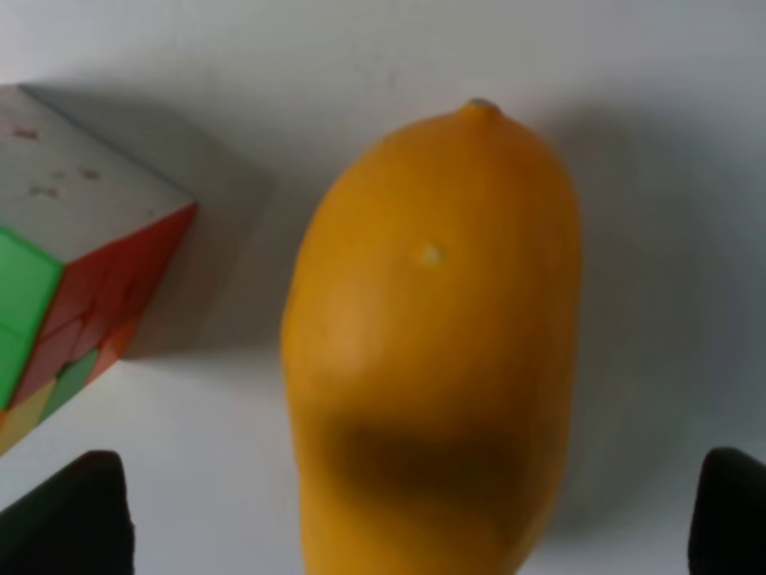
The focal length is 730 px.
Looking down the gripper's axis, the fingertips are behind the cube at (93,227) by 0.045m.
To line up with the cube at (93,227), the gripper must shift left.
